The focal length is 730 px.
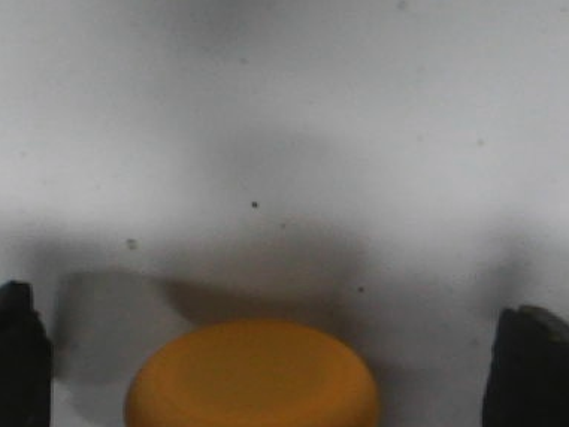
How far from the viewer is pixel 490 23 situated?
124 mm

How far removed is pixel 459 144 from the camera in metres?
0.13

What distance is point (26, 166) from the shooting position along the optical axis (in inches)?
4.82

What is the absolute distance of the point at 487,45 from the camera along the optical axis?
125mm

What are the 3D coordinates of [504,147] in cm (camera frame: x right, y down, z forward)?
(3.9, -1.2, 12.9)

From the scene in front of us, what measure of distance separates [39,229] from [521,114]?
8.6 cm

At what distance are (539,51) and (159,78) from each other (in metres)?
0.07

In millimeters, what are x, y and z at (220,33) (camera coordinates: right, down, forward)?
(-11, -30, 120)

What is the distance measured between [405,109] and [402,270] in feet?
0.10

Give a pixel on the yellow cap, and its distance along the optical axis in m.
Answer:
(251, 400), 0.109 m

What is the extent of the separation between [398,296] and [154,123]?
0.05 m

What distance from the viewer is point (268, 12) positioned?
0.394ft

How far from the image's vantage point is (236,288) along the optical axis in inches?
5.16

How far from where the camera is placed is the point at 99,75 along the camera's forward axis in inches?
4.73

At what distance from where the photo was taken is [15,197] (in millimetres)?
124
